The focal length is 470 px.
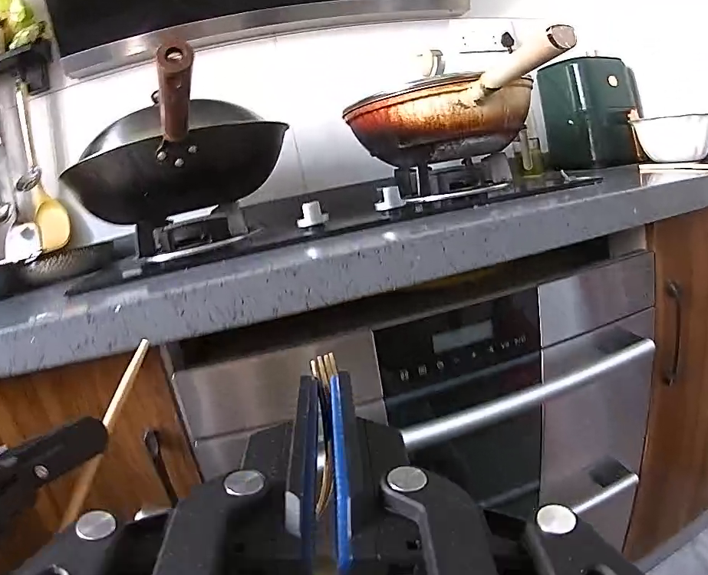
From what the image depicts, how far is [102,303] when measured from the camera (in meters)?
0.391

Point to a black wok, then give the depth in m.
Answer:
(179, 164), 0.531 m

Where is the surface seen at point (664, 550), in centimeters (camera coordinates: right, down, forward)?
(65.7, 54.6, 70.9)

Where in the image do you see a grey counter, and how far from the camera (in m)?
[325, 271], 0.408 m

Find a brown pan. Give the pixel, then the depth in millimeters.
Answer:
(440, 118), 620 millimeters

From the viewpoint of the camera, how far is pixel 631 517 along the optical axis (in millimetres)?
634

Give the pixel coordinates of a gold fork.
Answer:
[323,367]

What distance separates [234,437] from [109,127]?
0.444m

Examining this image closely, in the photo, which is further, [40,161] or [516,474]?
[40,161]

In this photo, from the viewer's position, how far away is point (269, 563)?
68 millimetres

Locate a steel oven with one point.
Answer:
(479, 386)

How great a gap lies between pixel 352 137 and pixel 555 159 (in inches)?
18.55

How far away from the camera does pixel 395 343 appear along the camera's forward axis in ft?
1.539

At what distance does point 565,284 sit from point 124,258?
0.678 meters

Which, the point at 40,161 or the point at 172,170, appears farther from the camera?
the point at 40,161

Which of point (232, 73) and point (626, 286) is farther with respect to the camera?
point (232, 73)

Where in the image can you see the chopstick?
(122,386)

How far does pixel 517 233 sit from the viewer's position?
44.5 centimetres

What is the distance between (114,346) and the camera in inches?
14.87

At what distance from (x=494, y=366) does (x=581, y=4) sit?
1.044 m

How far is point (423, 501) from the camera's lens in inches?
3.00

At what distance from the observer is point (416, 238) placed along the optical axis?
1.384 ft

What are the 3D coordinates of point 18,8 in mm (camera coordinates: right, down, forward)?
(-679, -574, 657)
